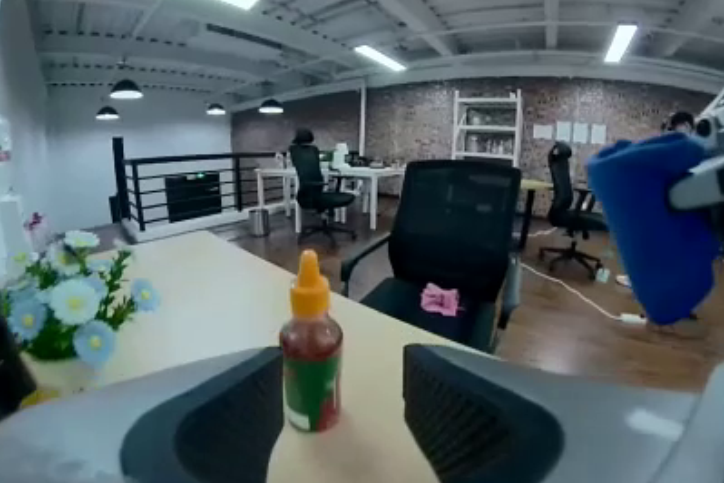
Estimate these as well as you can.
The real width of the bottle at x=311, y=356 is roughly 5.1 centimetres.
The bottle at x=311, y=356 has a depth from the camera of 20.4 centimetres.
